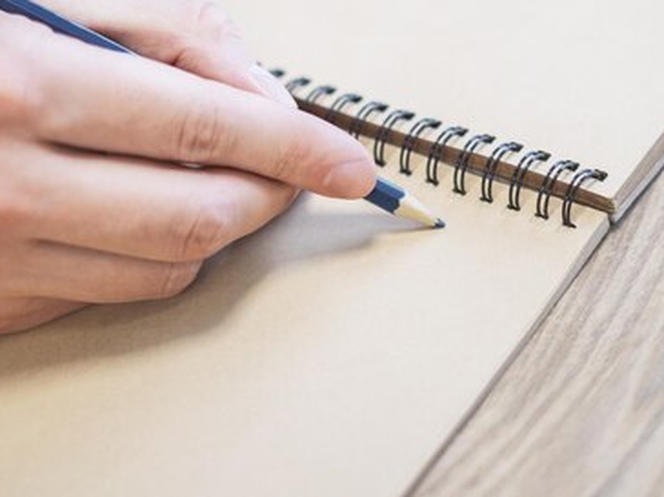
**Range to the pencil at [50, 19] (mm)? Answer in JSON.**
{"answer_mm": 507}

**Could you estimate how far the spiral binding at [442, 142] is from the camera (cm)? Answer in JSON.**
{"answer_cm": 52.4}

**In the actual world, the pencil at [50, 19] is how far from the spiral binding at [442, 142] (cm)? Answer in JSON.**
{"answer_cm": 10.6}

